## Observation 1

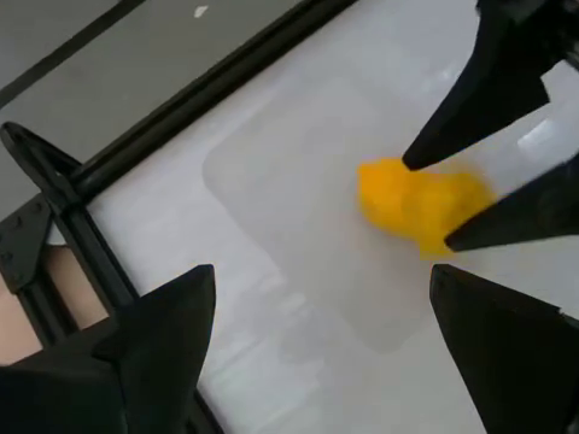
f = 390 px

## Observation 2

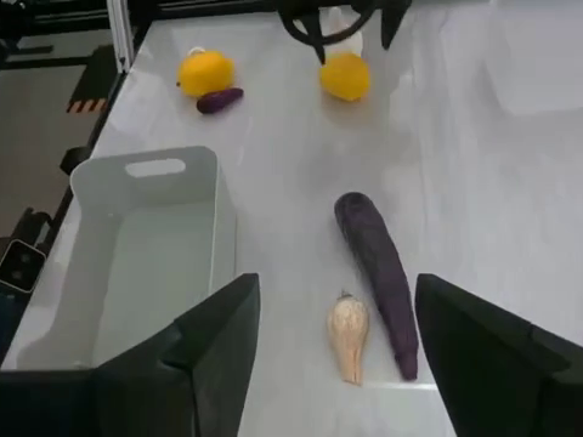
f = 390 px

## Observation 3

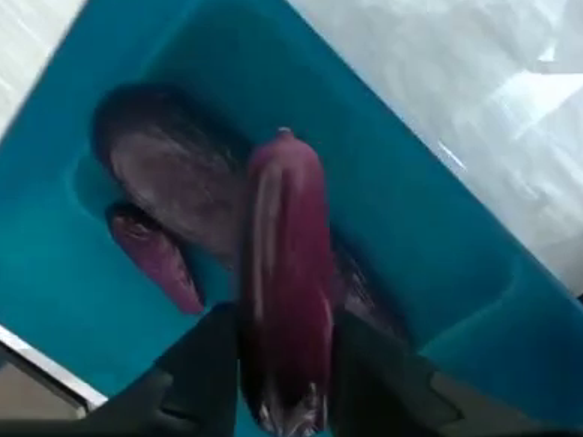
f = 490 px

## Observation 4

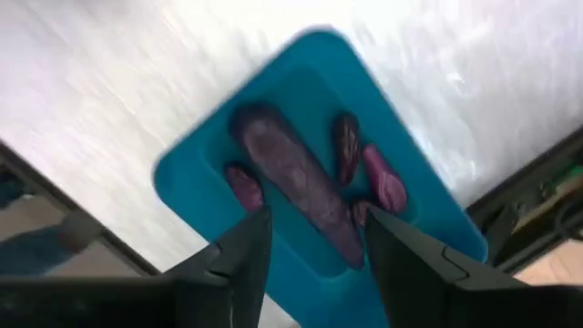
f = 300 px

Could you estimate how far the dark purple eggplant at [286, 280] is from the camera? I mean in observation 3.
8.9 cm
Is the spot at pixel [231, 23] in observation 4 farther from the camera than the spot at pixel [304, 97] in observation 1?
no
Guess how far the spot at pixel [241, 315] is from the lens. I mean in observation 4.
6.7 cm
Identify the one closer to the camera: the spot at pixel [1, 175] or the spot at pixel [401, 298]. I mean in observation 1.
the spot at pixel [401, 298]
